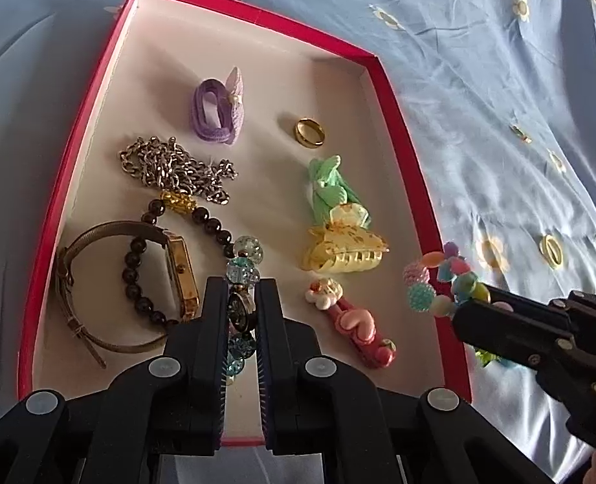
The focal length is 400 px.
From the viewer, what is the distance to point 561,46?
2.015ft

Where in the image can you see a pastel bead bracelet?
[439, 285]

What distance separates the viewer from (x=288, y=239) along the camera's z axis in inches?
8.68

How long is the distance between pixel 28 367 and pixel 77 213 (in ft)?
0.261

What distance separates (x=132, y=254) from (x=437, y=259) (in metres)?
0.139

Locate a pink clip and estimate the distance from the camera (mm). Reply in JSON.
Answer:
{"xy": [352, 321], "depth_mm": 202}

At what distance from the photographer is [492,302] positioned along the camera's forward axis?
15.9 centimetres

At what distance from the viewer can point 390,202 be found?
0.273 m

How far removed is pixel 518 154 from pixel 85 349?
455mm

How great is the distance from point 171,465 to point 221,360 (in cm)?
9.4

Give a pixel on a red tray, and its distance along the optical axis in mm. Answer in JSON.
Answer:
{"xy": [413, 178], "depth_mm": 267}

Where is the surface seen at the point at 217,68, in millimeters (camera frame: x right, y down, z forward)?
(-55, -120, 255)

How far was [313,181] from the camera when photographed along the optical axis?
0.238 m

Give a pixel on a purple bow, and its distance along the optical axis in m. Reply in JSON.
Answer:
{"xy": [219, 107], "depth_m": 0.224}

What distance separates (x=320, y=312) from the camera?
20.8 cm

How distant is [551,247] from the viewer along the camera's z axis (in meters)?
0.364

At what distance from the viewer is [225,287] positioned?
0.113 metres

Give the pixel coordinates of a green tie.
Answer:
(329,185)

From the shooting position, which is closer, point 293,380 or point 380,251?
point 293,380

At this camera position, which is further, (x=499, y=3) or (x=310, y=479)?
(x=499, y=3)

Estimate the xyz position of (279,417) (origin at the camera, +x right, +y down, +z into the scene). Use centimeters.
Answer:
(-0.3, 3.5, 7.3)

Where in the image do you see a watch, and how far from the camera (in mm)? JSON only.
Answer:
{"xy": [180, 275], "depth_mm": 157}

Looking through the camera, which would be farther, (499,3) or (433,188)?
(499,3)
